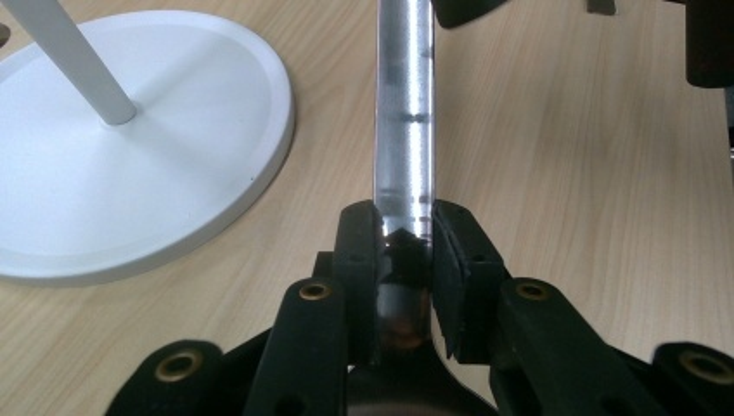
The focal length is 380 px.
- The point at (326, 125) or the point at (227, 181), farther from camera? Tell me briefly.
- Farther: the point at (326, 125)
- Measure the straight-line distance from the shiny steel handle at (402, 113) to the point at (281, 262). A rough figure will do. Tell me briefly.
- 12 cm or so.
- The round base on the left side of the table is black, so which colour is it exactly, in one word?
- White
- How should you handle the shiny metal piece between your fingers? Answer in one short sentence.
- Grip it firmly and evenly from both sides, because smooth metal can slip.
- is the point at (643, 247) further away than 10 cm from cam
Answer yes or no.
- yes
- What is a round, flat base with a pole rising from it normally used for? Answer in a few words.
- Keeping a stand upright
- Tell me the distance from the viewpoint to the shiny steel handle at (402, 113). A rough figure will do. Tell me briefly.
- 9 cm from the camera.
